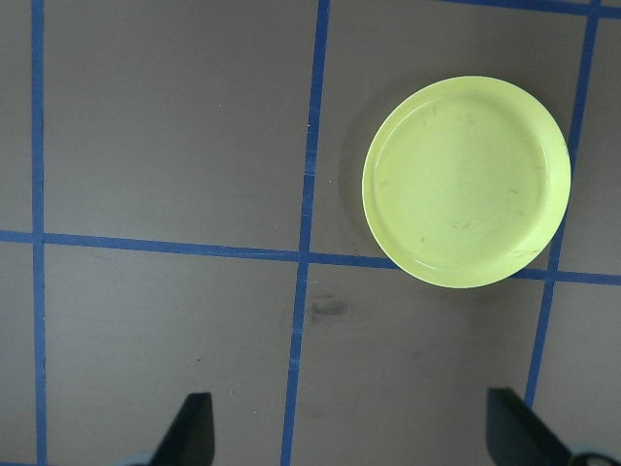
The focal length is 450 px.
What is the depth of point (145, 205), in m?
0.408
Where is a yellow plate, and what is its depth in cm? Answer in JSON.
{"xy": [467, 174], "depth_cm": 40.7}
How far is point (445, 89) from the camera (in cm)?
38.8
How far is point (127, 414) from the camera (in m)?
0.443
